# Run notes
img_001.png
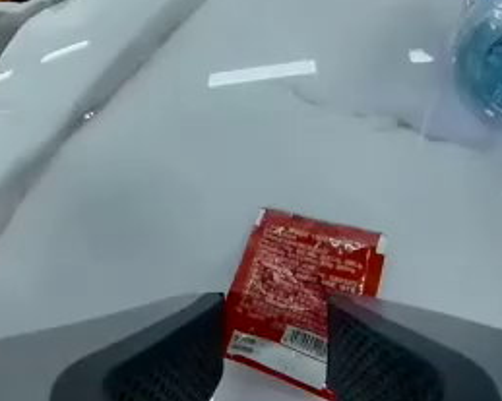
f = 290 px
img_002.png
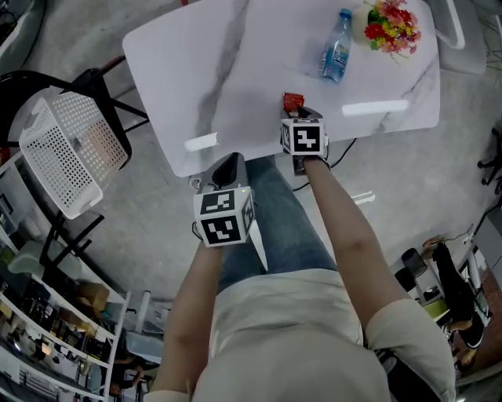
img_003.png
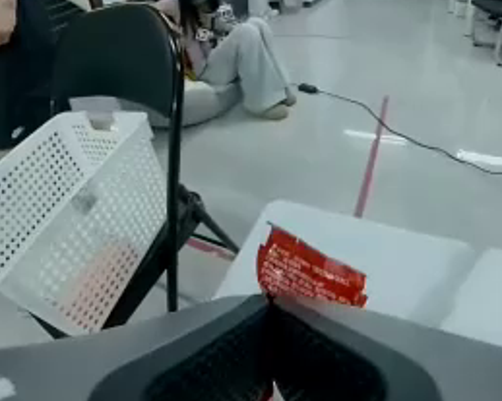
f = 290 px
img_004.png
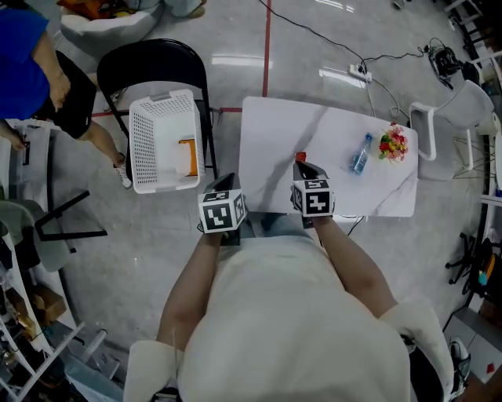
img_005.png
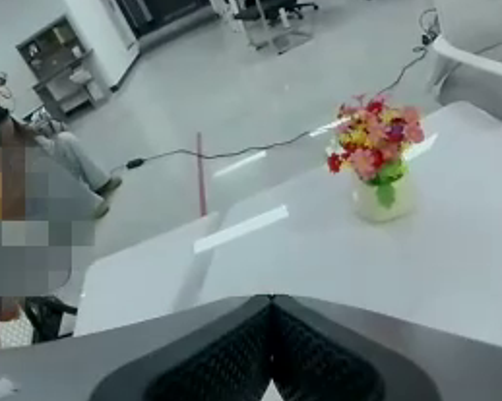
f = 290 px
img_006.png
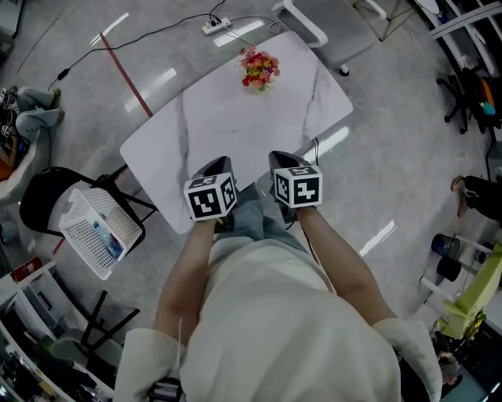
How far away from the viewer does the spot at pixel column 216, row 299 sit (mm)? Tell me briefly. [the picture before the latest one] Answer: 499 mm.
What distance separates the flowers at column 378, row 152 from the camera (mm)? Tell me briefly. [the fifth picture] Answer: About 352 mm.
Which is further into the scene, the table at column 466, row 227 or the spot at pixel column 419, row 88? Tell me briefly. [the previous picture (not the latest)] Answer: Farther: the spot at pixel column 419, row 88
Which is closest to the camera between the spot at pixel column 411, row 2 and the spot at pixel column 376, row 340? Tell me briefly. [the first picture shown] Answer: The spot at pixel column 376, row 340 is the nearer one.
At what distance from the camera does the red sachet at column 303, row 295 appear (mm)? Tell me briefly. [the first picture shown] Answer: Somewhere near 113 mm.
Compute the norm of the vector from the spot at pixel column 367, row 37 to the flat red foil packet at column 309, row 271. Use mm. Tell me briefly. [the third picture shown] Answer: approx 2804 mm
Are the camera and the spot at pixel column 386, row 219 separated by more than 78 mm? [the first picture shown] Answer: yes
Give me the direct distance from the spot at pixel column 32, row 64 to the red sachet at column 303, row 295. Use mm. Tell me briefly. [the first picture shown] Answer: Roughly 366 mm.
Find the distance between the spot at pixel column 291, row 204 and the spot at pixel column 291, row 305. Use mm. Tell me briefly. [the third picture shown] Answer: The distance is about 435 mm.
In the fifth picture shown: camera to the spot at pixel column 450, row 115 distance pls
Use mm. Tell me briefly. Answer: It's roughly 547 mm from the lens.
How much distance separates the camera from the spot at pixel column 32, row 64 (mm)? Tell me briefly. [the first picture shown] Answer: The spot at pixel column 32, row 64 sits about 272 mm away.
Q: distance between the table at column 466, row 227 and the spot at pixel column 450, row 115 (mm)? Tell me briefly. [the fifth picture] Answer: It comes to 300 mm.
